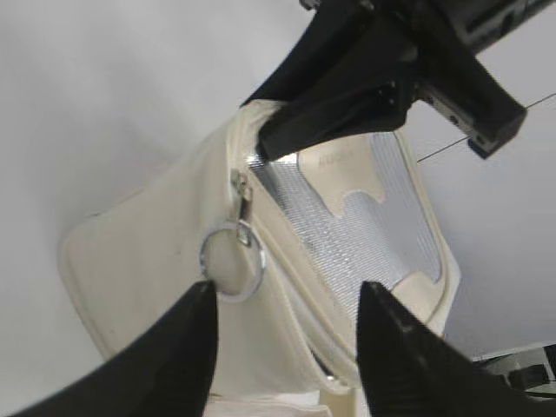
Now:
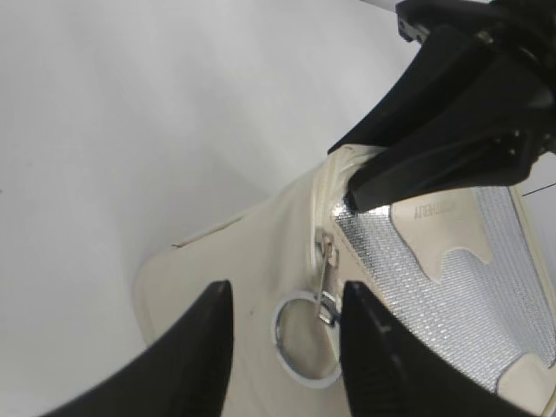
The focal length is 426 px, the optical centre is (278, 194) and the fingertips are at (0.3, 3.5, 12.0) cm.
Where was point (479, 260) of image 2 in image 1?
[375, 200]
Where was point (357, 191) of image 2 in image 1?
[267, 140]
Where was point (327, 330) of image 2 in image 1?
[245, 249]
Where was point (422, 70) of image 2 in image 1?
[317, 33]
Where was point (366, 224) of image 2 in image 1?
[276, 171]
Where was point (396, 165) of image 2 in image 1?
[299, 115]
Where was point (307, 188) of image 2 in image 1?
[222, 137]
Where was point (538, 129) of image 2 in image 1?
[408, 79]
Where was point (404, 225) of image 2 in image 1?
[310, 172]
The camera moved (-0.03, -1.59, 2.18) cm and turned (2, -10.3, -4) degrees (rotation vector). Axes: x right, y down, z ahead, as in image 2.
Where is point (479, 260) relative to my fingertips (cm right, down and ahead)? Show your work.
In image 1: (375, 200)
Lens distortion: small
With the camera's turn undone = (375, 200) rotated by (-2, 10.3, 4) degrees = (459, 226)
Shift in y = 226 - 260 = -34 px
Pixels from centre = 226 - 194 = 32 px
Depth = (focal length * move down - pixels from centre * move ahead) / shift = (426 * (-1.59) - 32 * 2.18) / (-34) = (-677.34 - 69.76) / (-34) = -747.1 / (-34) = 22.0 cm
Right of the camera = (x - centre x) * depth / focal length = (479 - 278) * 22.0 / 426 = 10.4 cm
Down from the camera = (y - centre y) * depth / focal length = (260 - 194) * 22.0 / 426 = 3.4 cm
Offset = (right, down, depth) - fingertips = (10.4, 3.4, 22.0) - (0.3, 3.5, 12.0) = (10.1, -0.1, 10.0) cm
Between the fingers? no
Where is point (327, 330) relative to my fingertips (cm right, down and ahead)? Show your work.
In image 1: (245, 249)
Lens distortion: small
With the camera's turn undone = (245, 249) rotated by (-2, 10.3, 4) degrees = (317, 265)
Shift in y = 265 - 330 = -65 px
Pixels from centre = 265 - 194 = 71 px
Depth = (focal length * move down - pixels from centre * move ahead) / shift = (426 * (-1.59) - 71 * 2.18) / (-65) = (-677.34 - 154.78) / (-65) = -832.12 / (-65) = 12.8 cm
Right of the camera = (x - centre x) * depth / focal length = (327 - 278) * 12.8 / 426 = 1.5 cm
Down from the camera = (y - centre y) * depth / focal length = (330 - 194) * 12.8 / 426 = 4.1 cm
Offset = (right, down, depth) - fingertips = (1.5, 4.1, 12.8) - (0.3, 3.5, 12.0) = (1.2, 0.6, 0.8) cm
Between the fingers? maybe
